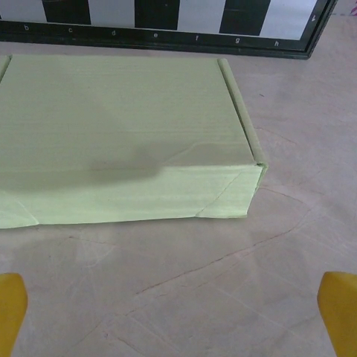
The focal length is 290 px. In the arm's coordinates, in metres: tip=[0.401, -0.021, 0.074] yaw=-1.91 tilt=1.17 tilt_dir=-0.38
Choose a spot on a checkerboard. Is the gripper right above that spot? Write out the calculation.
Checkerboard: pixel (129, 19)
Where the gripper would land: (160, 332)
Offset right in the picture ≈ -0.034 m
Offset up in the picture ≈ 0.248 m
Picture right, in the arm's axes = (cos(yaw), sin(yaw)) = (cos(-1.91), sin(-1.91)) = (-0.333, -0.943)
Picture up, in the arm's axes = (-sin(yaw), cos(yaw)) = (0.943, -0.333)
Move = offset right * picture right + offset up * picture up = -0.034 * (-0.333, -0.943) + 0.248 * (0.943, -0.333) = (0.245, -0.051) m
New position = tip + move = (0.401, -0.021) + (0.245, -0.051) = (0.646, -0.072) m
Distance to move = sqrt(0.245^2 + (-0.051)^2) = 0.250 m
Lined up (within 0.02 m)? 0.250 >= 0.02, so no
